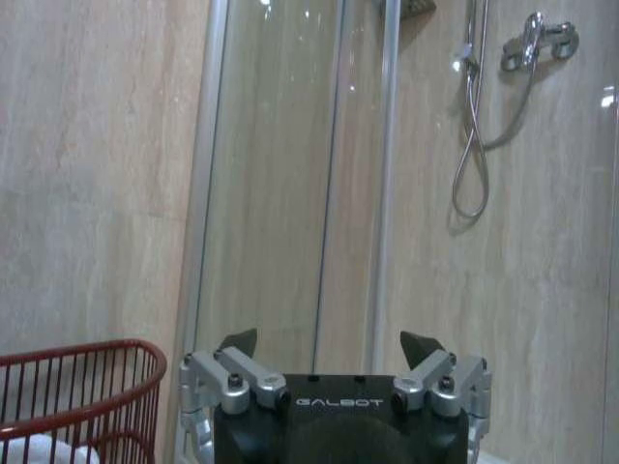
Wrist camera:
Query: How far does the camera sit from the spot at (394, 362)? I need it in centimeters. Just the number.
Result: 126.2
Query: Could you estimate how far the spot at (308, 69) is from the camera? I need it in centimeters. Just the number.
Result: 60.8
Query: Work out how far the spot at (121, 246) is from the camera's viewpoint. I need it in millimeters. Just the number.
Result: 655
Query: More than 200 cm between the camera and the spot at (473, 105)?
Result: no
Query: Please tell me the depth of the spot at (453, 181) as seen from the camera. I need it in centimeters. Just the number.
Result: 123.0
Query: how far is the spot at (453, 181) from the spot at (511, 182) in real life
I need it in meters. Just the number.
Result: 0.195
